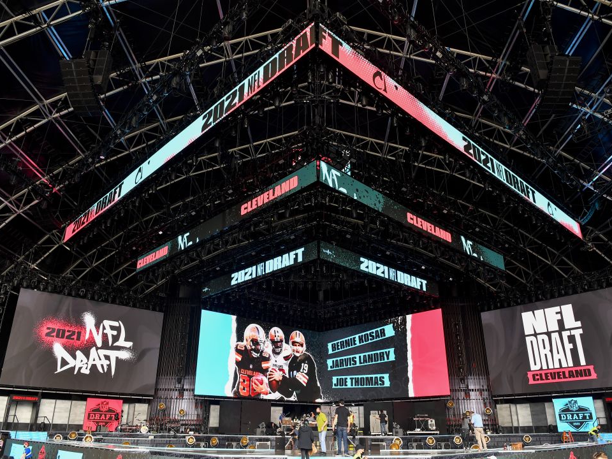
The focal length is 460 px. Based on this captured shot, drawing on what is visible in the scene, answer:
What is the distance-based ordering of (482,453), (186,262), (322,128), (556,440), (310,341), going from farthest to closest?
(310,341), (186,262), (556,440), (322,128), (482,453)

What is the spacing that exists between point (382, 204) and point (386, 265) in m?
6.83

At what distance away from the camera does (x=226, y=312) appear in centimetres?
2589

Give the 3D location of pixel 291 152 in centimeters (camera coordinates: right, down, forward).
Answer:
(-51, -268, 1601)

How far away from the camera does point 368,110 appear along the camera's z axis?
66.2 ft

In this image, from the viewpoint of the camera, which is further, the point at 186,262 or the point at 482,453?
the point at 186,262

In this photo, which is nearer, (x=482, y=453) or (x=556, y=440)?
(x=482, y=453)

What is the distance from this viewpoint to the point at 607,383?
19759 millimetres

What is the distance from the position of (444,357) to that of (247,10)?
63.0ft

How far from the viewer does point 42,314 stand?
2167 cm

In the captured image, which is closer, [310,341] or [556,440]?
[556,440]

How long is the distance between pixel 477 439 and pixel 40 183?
1904 centimetres

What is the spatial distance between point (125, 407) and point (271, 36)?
856 inches

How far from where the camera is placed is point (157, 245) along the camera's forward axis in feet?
64.3

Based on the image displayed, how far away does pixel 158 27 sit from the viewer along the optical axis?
51.7 feet

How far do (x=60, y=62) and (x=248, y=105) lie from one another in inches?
219

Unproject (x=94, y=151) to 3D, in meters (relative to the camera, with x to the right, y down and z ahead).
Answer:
(-6.92, -2.56, 15.27)

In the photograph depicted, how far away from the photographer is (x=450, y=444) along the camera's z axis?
18329 millimetres

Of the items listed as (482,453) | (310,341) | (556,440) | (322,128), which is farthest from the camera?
(310,341)

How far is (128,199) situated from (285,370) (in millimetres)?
17755

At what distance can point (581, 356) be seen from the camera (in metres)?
20.8

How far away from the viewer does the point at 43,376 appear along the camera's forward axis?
21.1 meters

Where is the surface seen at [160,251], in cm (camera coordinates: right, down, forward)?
(-549, 83, 1756)
